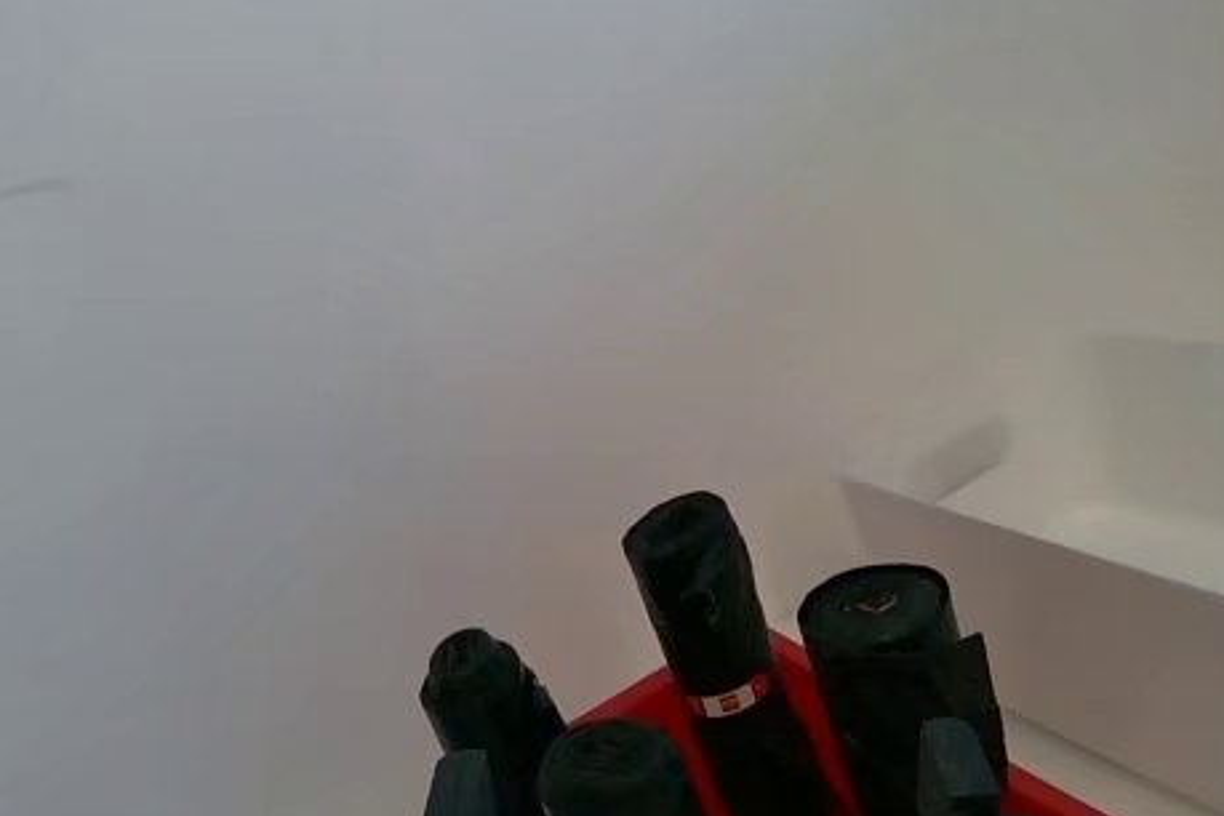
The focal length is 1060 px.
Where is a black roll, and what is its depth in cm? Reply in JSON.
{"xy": [686, 548], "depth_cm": 39.1}
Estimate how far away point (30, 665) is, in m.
0.438
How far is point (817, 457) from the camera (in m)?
0.627
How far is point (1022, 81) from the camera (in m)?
0.656
